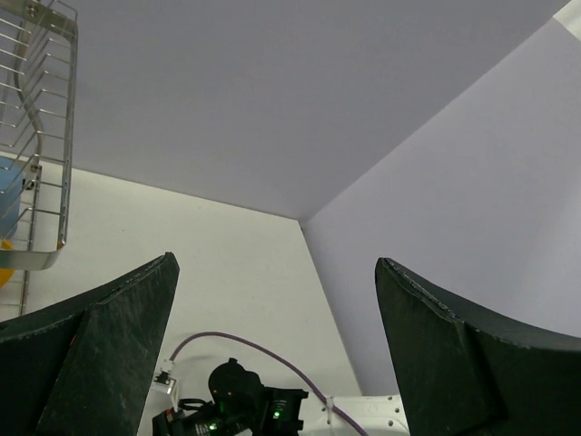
Input: Measure how far the point at (162, 231) and the point at (206, 324) are from each other. Use cm.
Output: About 24.4 cm, straight-line.
Input: From the camera, how far is the point at (360, 296) in cm?
Output: 107.6 cm from the camera.
Input: From the camera, how far is the point at (273, 206) in cm?
Output: I'd estimate 114.5 cm.
